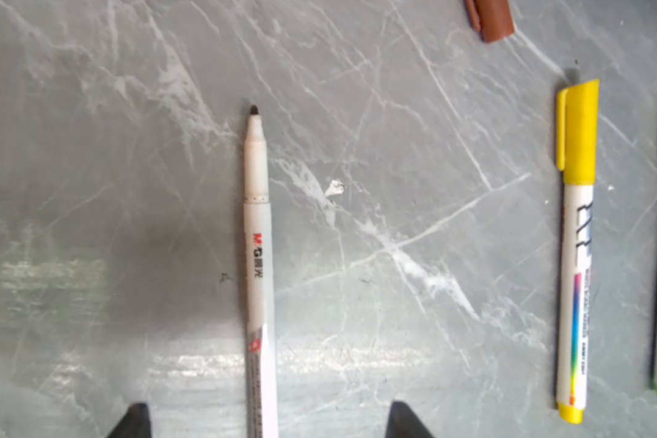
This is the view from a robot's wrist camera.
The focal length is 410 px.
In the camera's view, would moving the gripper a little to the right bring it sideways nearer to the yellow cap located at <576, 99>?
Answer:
Yes
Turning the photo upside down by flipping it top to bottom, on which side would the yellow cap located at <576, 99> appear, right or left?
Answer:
Right
